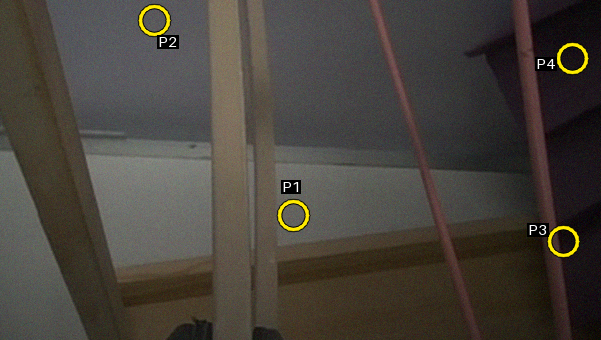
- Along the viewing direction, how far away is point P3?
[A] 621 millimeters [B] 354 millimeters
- A
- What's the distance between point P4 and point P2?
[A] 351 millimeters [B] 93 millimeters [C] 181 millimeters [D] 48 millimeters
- A
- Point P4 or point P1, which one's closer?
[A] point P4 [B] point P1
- A
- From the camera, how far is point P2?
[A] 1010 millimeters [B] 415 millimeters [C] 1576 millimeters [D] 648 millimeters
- D
